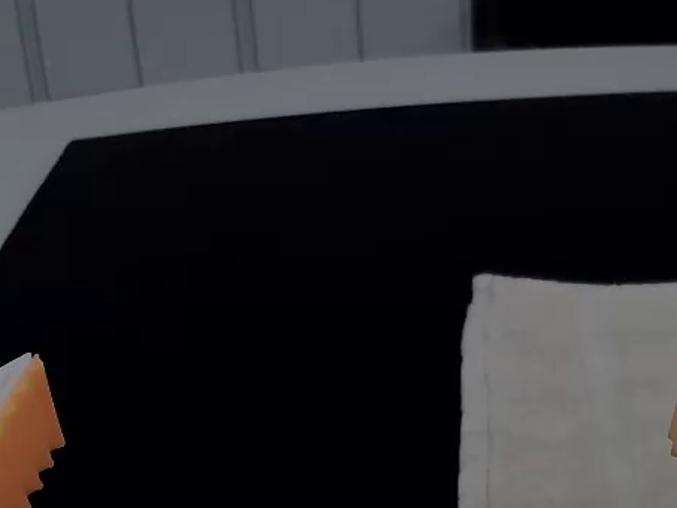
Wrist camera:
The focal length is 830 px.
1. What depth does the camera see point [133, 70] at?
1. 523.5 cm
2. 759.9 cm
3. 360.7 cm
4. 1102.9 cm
3. 360.7 cm
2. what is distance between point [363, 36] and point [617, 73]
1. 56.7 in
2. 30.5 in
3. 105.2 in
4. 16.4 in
3. 105.2 in
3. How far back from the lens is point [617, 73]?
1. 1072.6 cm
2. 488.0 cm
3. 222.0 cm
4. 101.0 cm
4. 101.0 cm
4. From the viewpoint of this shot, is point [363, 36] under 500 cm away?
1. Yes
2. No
1. Yes
